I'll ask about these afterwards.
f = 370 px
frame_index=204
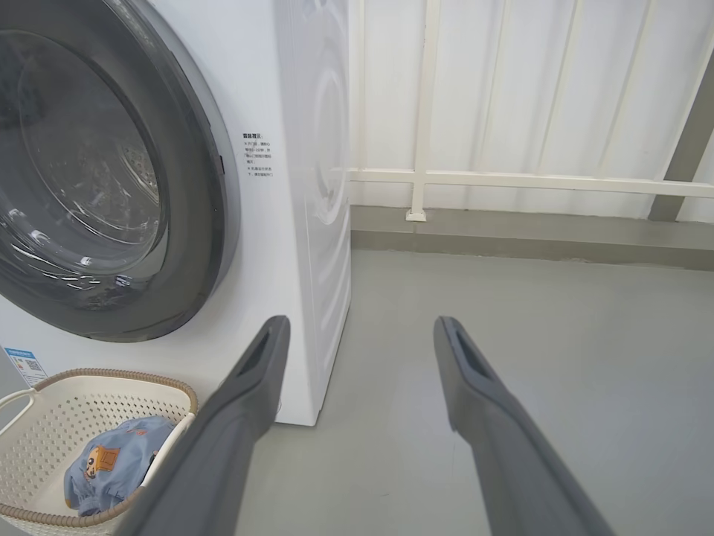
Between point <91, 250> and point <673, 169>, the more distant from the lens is point <673, 169>.
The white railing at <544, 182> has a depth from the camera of 1189 mm.
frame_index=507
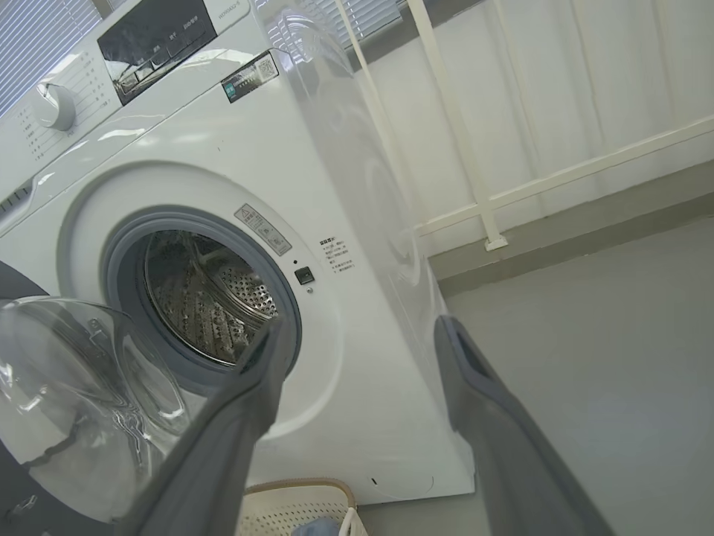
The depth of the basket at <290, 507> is 621 mm.
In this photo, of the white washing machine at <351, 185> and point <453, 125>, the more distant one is point <453, 125>.
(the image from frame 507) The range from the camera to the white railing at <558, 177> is 1143 mm.
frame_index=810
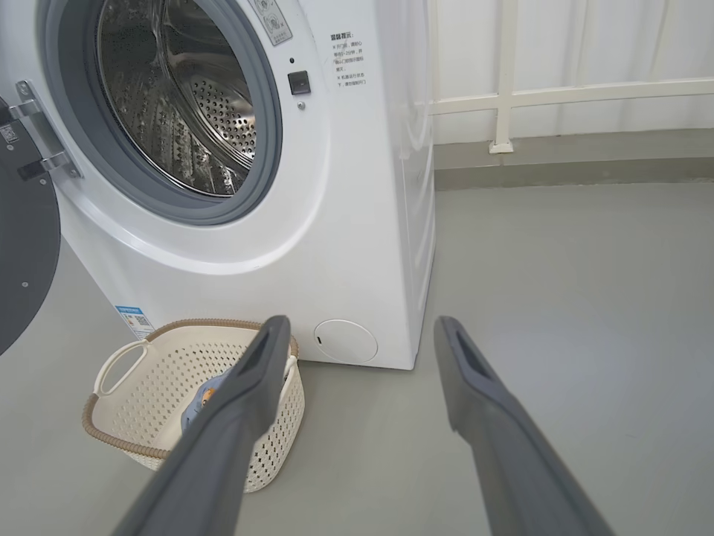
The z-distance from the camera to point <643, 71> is 1001 mm.
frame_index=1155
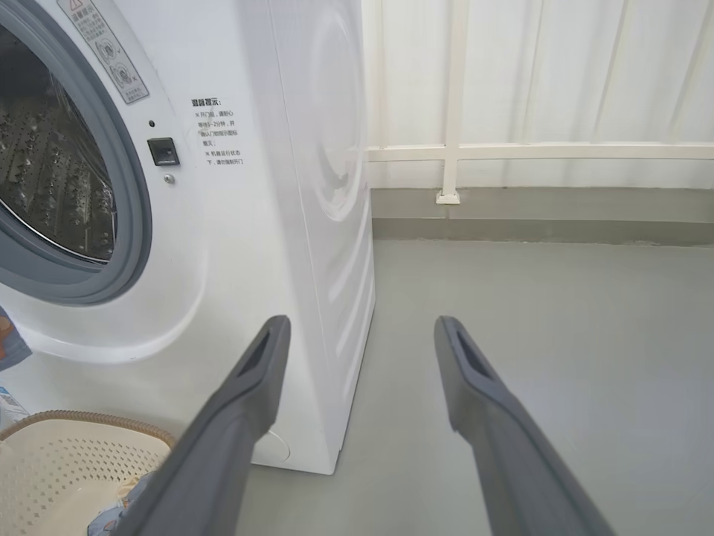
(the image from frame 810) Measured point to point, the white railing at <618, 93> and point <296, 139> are 1040 mm apart.
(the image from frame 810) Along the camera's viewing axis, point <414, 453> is 509 mm out.
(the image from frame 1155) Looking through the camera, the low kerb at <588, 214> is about 1045 mm away.
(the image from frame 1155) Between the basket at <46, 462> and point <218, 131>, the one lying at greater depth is the basket at <46, 462>.
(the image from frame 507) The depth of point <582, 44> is 1016 mm.
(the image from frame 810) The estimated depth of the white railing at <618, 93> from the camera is 1008 mm.
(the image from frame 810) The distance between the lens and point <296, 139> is 423 mm.
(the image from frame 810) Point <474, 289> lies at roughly 773 mm from the camera.
